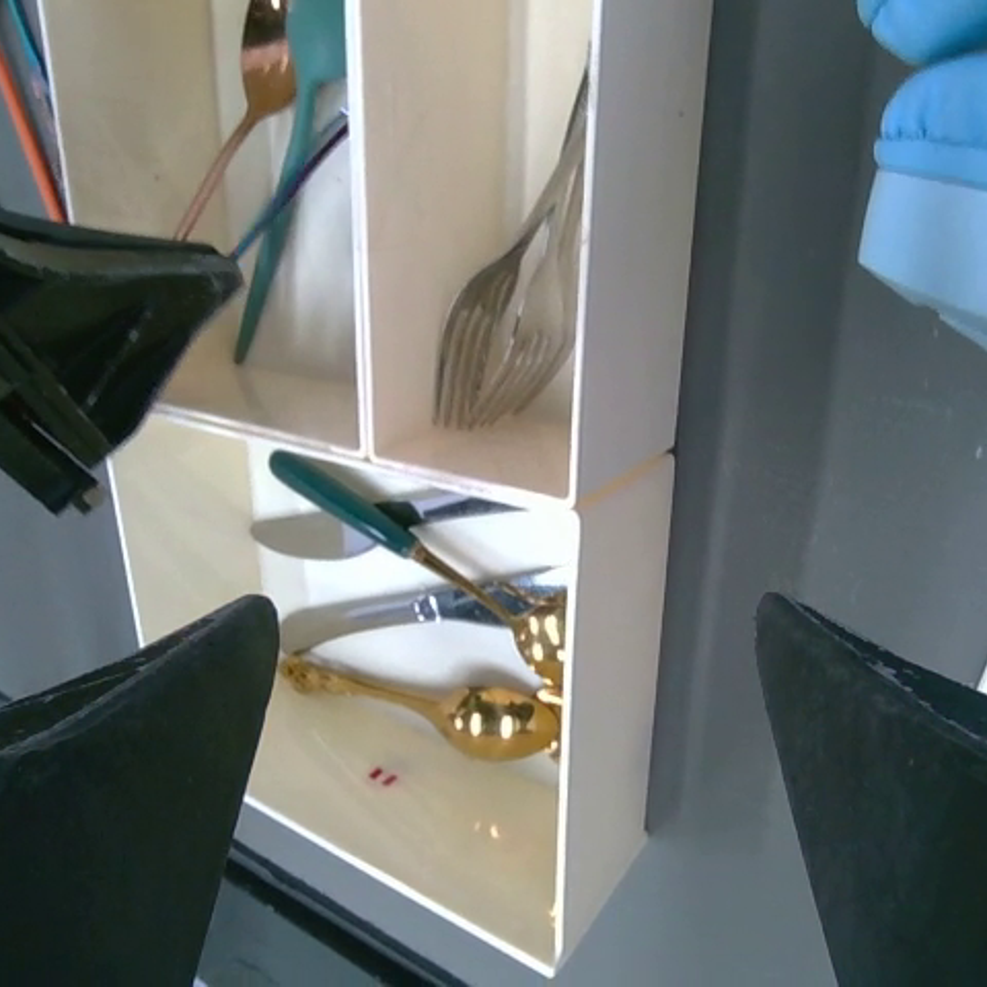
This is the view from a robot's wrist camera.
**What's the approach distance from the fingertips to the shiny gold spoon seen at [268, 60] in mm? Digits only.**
245

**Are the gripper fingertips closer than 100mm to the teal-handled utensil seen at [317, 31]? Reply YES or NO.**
NO

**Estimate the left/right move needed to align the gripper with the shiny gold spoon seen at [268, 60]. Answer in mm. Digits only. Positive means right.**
-97

